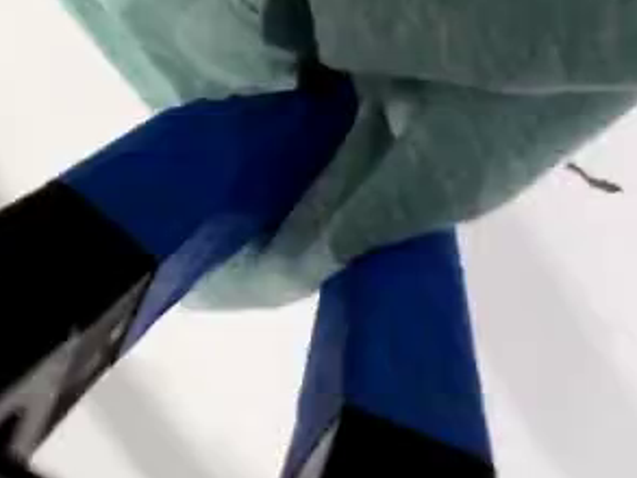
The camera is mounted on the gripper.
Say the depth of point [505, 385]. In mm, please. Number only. 236
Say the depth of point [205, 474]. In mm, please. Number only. 339
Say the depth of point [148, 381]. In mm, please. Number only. 320
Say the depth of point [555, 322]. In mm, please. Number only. 216
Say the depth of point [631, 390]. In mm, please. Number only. 218
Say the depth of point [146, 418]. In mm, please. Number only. 334
